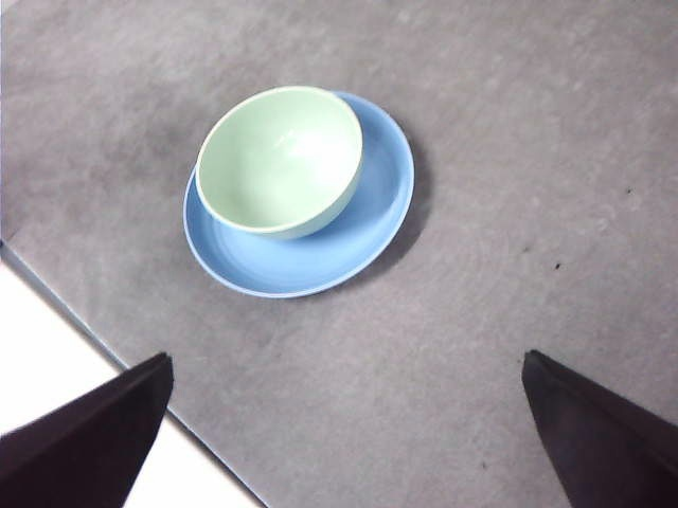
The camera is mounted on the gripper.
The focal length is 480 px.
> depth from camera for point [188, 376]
~37.7 centimeters
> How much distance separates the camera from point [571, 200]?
~36.8 centimeters
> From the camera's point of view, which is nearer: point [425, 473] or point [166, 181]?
Point [425, 473]
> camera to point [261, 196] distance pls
~41.4 centimeters
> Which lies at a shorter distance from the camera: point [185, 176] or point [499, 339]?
Point [499, 339]
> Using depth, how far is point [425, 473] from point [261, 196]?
~25.2 centimeters
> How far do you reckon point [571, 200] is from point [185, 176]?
~34.5 centimeters
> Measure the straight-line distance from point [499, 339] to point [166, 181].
~33.8 centimeters
